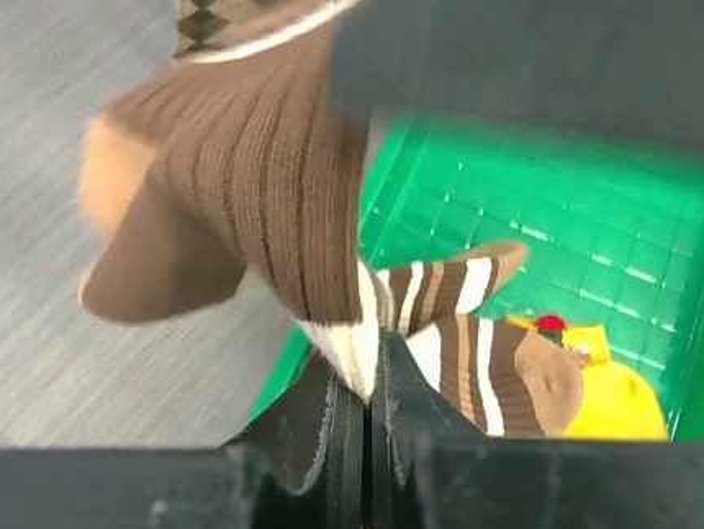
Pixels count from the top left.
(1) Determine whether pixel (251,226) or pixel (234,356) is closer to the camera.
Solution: Pixel (251,226)
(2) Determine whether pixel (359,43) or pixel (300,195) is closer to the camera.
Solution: Pixel (359,43)
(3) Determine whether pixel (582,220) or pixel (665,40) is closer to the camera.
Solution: Pixel (665,40)
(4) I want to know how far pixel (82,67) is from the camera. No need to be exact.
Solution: About 484 mm
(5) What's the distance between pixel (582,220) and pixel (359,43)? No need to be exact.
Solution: About 391 mm
